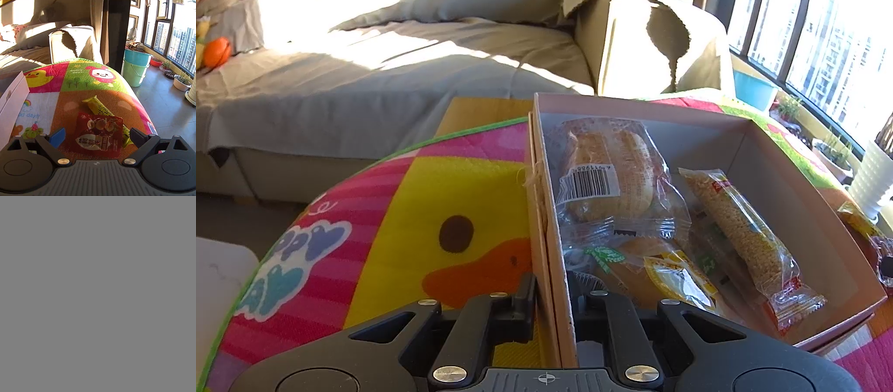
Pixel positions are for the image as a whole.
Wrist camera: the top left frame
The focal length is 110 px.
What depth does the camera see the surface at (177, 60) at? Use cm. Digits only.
197.9
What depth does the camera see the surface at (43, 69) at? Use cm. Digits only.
38.6
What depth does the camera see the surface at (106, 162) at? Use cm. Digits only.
5.4
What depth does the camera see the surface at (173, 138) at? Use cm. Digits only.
7.4
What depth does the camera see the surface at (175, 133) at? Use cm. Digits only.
83.1
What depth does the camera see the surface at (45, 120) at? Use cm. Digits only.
20.4
